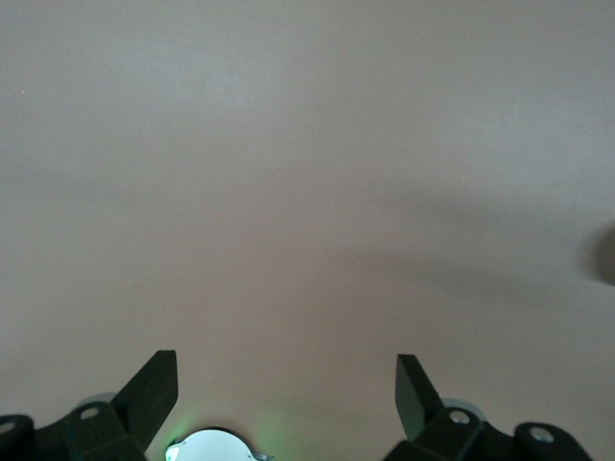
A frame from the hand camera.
The image puts the surface at (80,226) at a depth of 60 cm.
Of the surface at (86,437) and the surface at (351,245), the shallower in depth is the surface at (86,437).
By my estimate, the surface at (153,193) is 58 cm from the camera.
Along the camera's viewing axis, the surface at (197,129) is 56 cm out.
Measured from the camera, the surface at (566,130) is 54 cm away.
